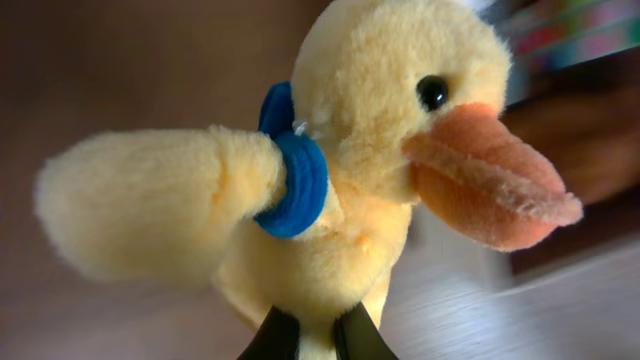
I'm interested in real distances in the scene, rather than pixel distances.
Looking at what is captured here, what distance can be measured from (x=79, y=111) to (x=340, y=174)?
218mm

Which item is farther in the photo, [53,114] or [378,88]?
[53,114]

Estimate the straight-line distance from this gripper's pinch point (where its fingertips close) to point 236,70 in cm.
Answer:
18.8

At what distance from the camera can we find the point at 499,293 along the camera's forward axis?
0.976ft

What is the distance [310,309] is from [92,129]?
21.9 cm

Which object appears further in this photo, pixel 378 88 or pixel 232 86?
pixel 232 86

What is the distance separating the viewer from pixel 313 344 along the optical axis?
7.4 cm

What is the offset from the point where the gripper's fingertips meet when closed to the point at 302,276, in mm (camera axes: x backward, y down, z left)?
(19, -11, 3)

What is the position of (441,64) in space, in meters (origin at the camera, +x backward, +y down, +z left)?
(-0.078, -0.028, -0.029)

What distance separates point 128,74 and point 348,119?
20.5 cm

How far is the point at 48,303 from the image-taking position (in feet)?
0.732

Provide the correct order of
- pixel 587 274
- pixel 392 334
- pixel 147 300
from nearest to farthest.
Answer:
pixel 147 300 < pixel 392 334 < pixel 587 274

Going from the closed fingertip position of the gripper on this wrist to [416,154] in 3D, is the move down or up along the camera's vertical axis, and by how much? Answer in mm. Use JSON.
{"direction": "up", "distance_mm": 40}

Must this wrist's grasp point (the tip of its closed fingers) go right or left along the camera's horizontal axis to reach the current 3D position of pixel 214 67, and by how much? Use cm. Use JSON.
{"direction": "left", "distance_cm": 7.5}

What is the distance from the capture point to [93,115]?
0.713 ft

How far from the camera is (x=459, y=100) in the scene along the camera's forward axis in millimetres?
79

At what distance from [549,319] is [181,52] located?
15.75 inches

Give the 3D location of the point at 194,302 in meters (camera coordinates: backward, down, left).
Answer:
(-0.243, 0.092, 0.096)

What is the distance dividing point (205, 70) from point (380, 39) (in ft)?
0.607

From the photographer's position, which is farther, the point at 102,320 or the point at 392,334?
the point at 392,334

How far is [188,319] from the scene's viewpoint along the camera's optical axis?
9.58 inches

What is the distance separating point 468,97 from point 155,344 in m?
0.268

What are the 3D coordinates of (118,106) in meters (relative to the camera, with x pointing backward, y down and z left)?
(-0.220, -0.050, 0.138)

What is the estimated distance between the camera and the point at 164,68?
0.732ft

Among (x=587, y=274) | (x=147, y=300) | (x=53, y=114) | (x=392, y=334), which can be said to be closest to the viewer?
(x=53, y=114)

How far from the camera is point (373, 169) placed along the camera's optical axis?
8.1 cm

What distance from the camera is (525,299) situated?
30.4 cm
